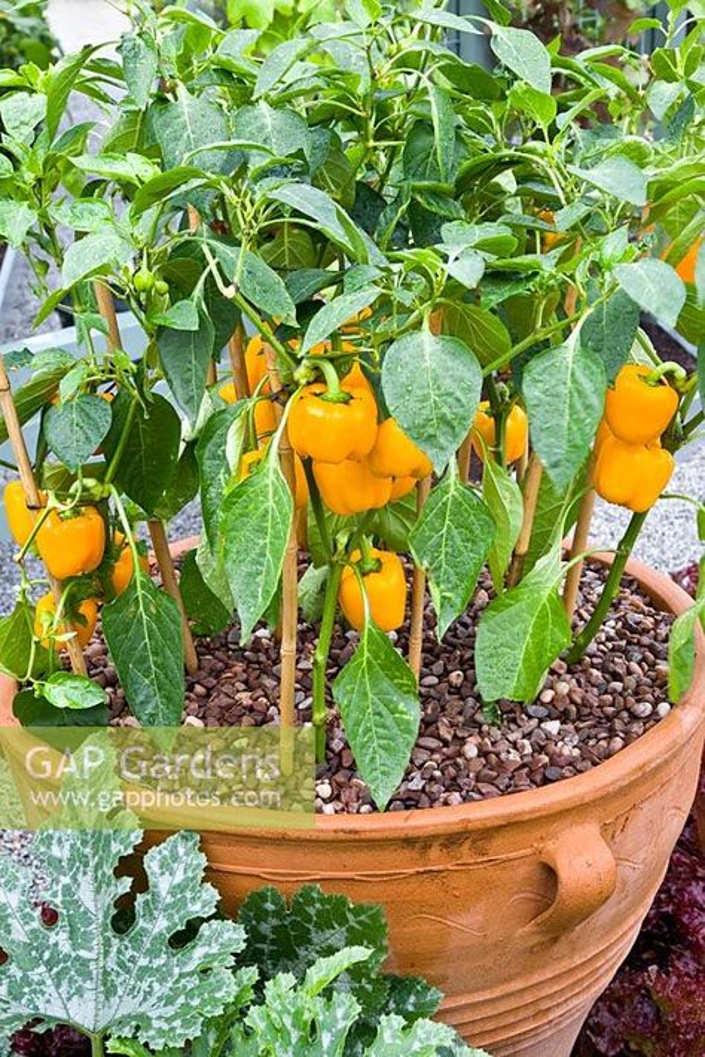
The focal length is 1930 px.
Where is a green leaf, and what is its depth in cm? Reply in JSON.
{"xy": [256, 539], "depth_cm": 137.5}
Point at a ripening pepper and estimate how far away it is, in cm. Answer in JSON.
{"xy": [333, 423], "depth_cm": 136.1}
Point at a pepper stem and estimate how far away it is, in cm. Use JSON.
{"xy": [324, 657], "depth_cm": 157.7}
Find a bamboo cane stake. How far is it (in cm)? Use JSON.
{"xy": [152, 524], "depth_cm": 165.6}
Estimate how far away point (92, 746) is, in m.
1.556
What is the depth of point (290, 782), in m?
1.606
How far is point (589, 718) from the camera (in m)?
1.683
